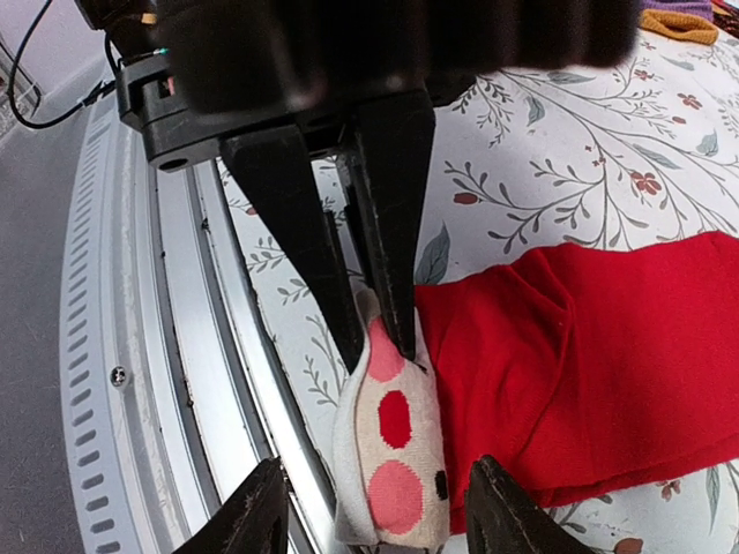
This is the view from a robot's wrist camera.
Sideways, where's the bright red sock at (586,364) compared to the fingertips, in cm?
6.9 centimeters to the right
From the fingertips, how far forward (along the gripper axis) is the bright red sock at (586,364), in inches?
1.1 inches
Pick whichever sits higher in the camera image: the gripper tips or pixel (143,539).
the gripper tips
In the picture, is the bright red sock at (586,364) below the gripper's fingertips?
no
